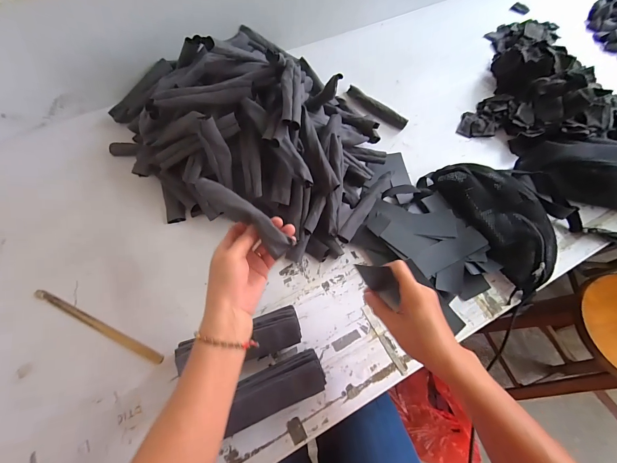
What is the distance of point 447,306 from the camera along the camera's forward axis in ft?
1.755

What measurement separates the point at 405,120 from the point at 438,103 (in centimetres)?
13.2

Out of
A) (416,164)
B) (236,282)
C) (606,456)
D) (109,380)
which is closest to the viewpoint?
(236,282)

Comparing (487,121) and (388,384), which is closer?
(388,384)

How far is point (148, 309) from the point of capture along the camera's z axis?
1.830 feet

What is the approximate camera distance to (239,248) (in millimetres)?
375

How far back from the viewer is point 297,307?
1.749ft

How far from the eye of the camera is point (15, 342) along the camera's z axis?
49.3 cm

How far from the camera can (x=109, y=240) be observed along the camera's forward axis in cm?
58.7

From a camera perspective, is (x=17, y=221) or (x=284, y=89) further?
(x=17, y=221)

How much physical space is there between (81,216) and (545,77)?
42.40 inches

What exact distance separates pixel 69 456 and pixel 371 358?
1.536 feet

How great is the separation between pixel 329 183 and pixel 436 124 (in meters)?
0.396

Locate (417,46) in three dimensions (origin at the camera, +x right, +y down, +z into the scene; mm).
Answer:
(329, -558, 897)

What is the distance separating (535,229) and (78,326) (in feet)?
2.654

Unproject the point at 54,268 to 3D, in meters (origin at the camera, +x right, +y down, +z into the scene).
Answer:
(-0.473, 0.070, 0.556)

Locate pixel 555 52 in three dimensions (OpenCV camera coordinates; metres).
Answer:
(0.592, -0.428, 0.712)

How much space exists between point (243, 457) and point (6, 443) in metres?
0.347

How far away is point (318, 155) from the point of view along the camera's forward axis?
1.761 feet

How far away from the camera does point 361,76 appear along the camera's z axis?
0.833 meters

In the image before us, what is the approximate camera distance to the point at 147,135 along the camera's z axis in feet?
1.994

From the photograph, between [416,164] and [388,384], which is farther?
[416,164]

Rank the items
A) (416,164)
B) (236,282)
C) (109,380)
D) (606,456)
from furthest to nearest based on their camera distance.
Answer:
1. (606,456)
2. (416,164)
3. (109,380)
4. (236,282)
